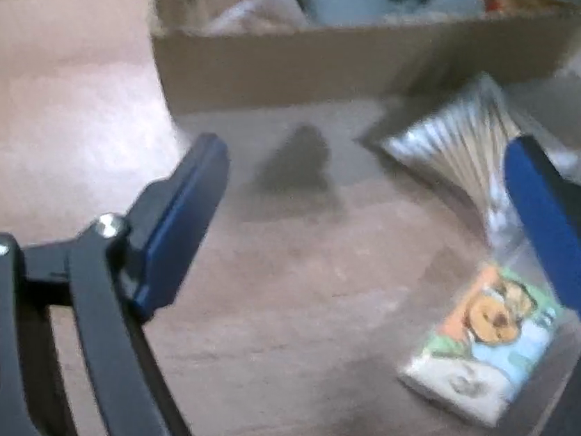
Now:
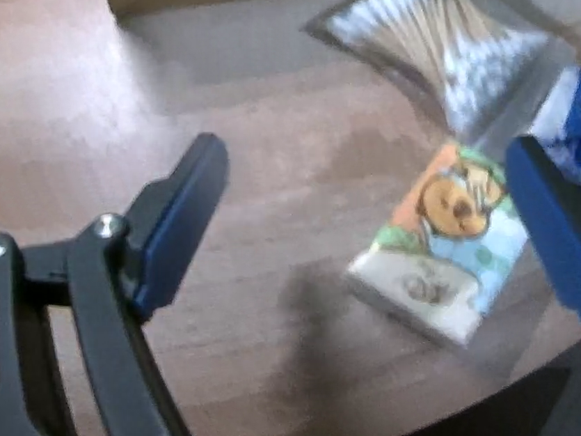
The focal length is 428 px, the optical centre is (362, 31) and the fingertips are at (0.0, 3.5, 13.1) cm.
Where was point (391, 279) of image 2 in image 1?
[439, 378]
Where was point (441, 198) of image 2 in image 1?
[483, 312]
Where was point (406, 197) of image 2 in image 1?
[454, 311]
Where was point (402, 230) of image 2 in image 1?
[450, 339]
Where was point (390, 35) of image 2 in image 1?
[442, 159]
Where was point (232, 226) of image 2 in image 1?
[297, 327]
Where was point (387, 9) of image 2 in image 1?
[440, 133]
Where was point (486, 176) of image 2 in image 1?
[520, 292]
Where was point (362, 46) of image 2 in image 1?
[416, 167]
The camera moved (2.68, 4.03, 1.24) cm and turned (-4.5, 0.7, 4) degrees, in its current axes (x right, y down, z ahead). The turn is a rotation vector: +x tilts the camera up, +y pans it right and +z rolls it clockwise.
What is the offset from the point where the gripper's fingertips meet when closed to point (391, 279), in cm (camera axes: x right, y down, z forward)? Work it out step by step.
Match in image 1: (439, 378)
Lens distortion: too large to triangulate
Depth by eye: about 11.4 cm
Right of the camera: about 0.9 cm
Down from the camera: about 7.5 cm
From the fingertips = (right, down, depth) - fingertips = (0.9, 7.5, 11.4) - (0.0, 3.5, 13.1) = (0.9, 4.0, -1.7) cm
Is that point where the fingertips would close? no
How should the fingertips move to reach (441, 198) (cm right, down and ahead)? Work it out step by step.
Match in image 1: (483, 312)
Lens distortion: too large to triangulate
Depth by eye: about 13.3 cm
Right of the camera: about 2.6 cm
Down from the camera: about 5.5 cm
From the fingertips = (right, down, depth) - fingertips = (2.6, 5.5, 13.3) - (0.0, 3.5, 13.1) = (2.6, 2.0, 0.2) cm
Is that point where the fingertips would close? no
